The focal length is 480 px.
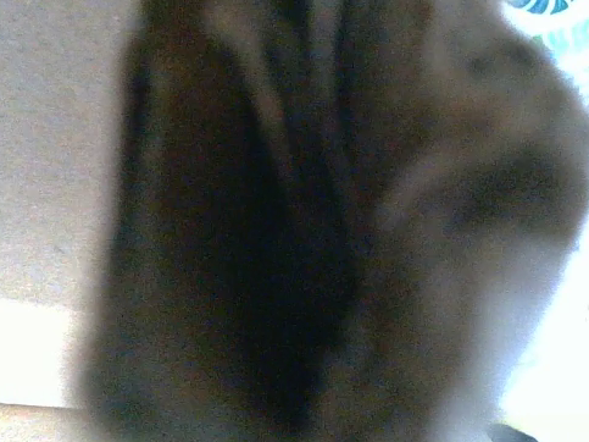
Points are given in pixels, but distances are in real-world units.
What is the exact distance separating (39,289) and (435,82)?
18.2 cm

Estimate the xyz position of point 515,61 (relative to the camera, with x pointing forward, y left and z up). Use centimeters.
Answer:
(21.4, -10.4, 7.5)

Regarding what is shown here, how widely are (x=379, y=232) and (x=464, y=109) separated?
7.1cm

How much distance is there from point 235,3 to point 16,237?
14.5cm

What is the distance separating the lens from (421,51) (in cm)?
21.6

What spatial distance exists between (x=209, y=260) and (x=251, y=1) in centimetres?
13.3

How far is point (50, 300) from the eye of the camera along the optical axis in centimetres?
17.5

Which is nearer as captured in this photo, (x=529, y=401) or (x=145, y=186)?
(x=529, y=401)

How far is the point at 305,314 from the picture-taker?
0.173 metres

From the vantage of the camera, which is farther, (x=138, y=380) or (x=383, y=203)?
(x=383, y=203)

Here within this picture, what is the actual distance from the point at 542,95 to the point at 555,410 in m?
0.133

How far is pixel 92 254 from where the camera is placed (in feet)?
0.592

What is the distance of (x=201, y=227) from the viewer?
188 millimetres

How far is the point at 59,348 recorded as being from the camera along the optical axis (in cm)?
17.0

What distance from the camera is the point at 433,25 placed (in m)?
0.220

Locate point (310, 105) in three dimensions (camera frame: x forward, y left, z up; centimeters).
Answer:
(20.6, -0.7, 5.0)

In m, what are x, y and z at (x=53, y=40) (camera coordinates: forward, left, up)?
(0.216, 0.109, 0.082)

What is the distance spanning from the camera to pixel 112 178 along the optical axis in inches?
7.52

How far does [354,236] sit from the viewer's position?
0.185m

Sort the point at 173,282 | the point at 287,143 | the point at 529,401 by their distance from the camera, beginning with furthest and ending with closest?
the point at 287,143
the point at 173,282
the point at 529,401

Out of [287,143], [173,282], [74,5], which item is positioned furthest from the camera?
[74,5]

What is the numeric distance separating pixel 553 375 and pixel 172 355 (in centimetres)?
12.8
